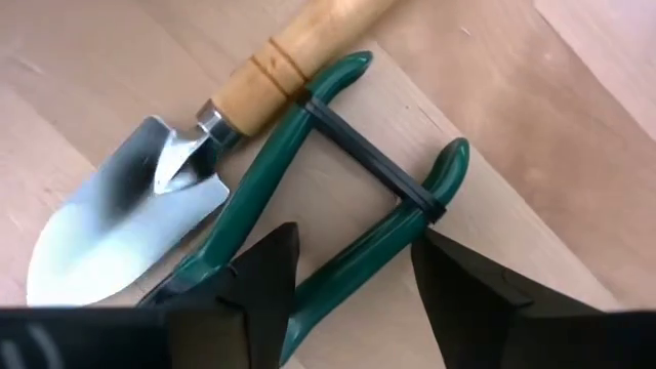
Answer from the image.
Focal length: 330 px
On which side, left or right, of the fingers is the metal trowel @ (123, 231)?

left

